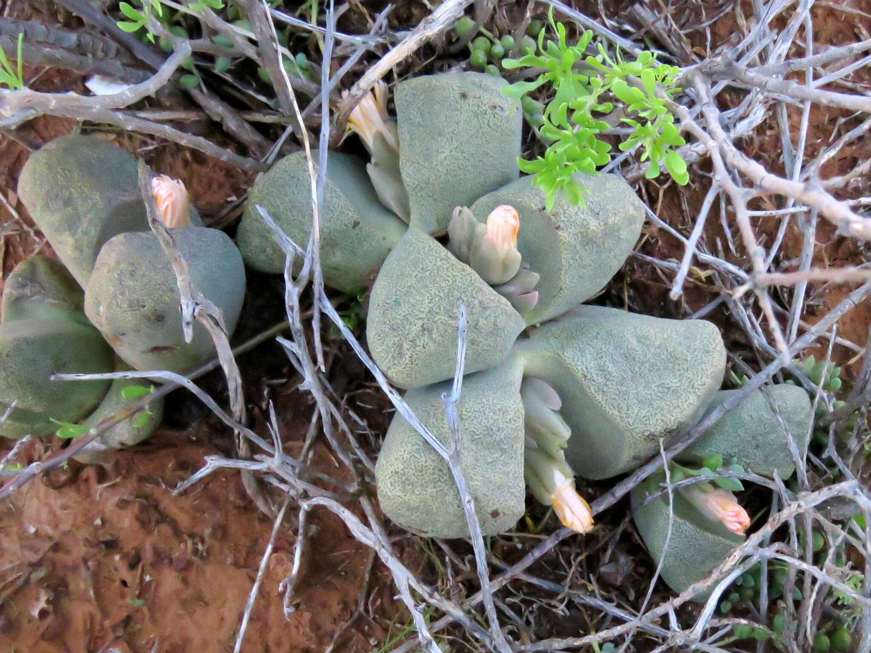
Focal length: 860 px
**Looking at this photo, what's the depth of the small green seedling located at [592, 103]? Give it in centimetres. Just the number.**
18.1

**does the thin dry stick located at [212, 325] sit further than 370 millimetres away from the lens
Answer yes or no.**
no

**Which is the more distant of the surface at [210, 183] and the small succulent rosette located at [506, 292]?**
surface at [210, 183]

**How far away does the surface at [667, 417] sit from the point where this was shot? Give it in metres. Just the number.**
0.210

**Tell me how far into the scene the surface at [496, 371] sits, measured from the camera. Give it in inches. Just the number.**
8.1

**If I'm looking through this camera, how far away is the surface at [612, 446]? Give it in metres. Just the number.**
0.215

